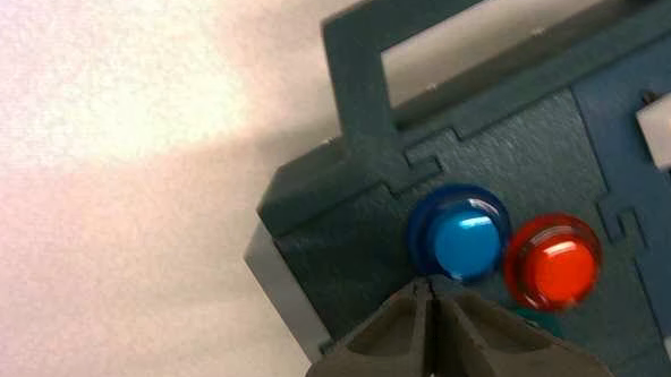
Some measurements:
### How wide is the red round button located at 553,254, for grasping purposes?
~2.9 cm

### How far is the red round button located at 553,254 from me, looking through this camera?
~14.6 cm

